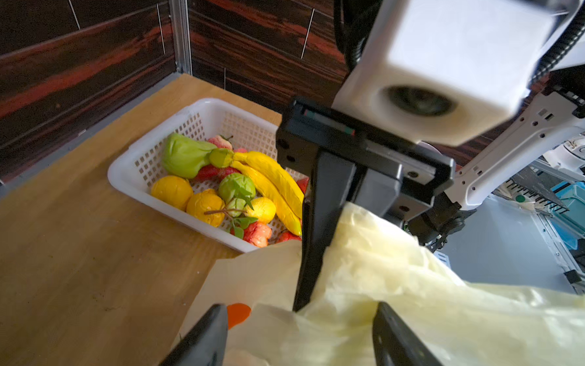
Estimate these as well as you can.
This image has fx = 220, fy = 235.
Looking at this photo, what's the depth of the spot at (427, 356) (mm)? Around 61 millimetres.
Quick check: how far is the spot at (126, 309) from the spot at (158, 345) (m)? Best guess: 0.067 metres.
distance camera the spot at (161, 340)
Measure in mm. 300 millimetres or so.
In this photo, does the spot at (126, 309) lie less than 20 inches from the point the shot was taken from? Yes
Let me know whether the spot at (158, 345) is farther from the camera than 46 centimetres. No
